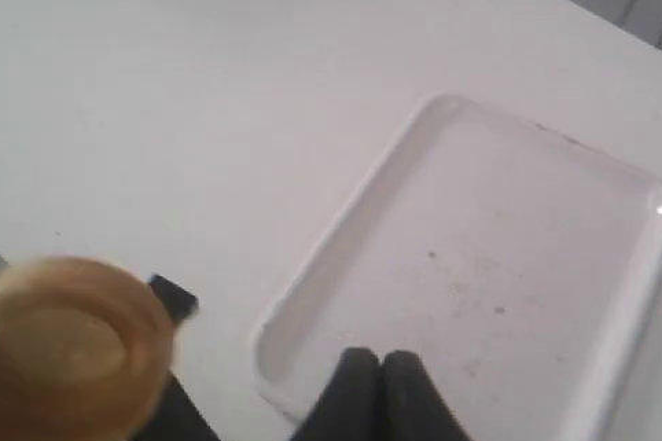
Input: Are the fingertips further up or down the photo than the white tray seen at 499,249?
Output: Down.
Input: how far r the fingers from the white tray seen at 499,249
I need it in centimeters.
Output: 32.6 cm.
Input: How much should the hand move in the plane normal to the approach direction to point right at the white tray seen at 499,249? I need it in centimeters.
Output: Right: 8.1 cm / down: 9.6 cm.
